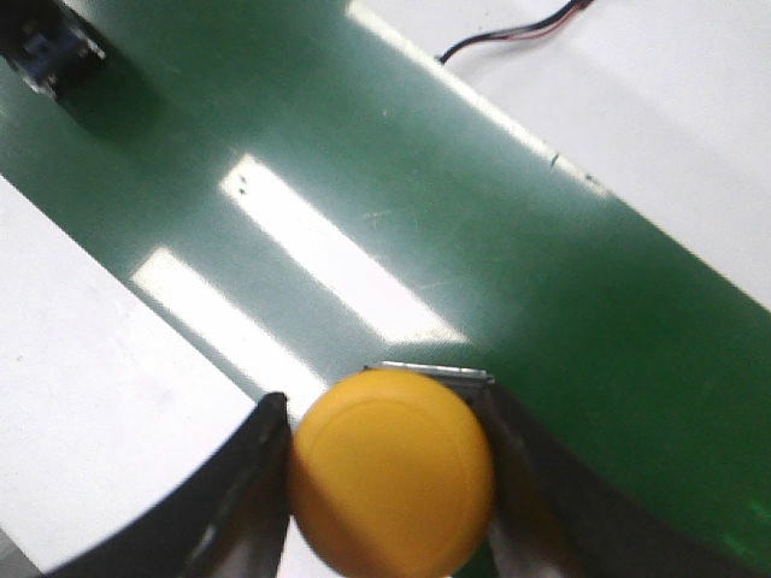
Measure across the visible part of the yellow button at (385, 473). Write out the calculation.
True size ≈ 3.4 cm
Edge pixels: (289, 473), (492, 473)
Apparent size = 492 - 289 = 203 px
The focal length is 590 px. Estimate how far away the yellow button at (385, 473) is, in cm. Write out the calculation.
Depth = focal length · true size / apparent size = 590 · 3.4 / 203 = 9.9 cm
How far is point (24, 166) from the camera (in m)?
0.250
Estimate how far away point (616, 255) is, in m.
0.221
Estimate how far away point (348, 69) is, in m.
0.239
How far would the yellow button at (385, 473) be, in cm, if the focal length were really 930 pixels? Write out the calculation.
Depth = focal length · true size / apparent size = 930 · 3.4 / 203 = 15.6 cm
